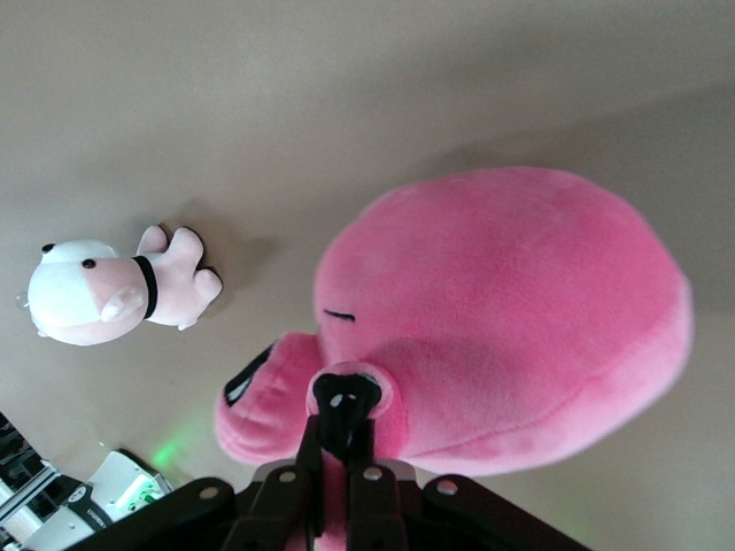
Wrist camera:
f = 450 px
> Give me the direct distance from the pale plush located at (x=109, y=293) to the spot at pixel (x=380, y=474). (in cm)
41.5 cm
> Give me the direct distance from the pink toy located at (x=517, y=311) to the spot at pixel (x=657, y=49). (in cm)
19.8 cm
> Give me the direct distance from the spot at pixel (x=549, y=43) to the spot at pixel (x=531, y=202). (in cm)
11.6 cm
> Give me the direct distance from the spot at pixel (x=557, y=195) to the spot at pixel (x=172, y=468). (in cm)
104.1 cm
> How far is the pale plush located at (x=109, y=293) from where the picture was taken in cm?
43.7 cm
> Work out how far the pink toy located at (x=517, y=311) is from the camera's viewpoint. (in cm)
19.3 cm
